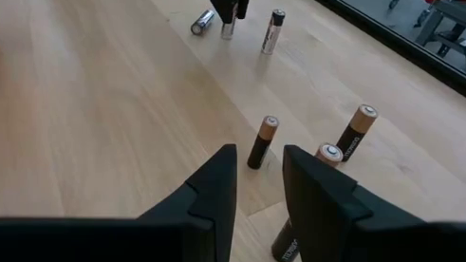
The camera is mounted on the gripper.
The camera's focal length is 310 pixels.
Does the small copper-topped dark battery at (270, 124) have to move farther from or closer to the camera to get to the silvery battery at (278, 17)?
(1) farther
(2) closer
1
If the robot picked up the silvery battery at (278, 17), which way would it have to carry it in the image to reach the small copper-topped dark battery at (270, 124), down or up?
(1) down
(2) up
1
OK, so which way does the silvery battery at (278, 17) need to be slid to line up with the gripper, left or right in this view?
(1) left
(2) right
1
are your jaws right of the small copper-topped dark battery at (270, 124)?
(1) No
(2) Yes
1
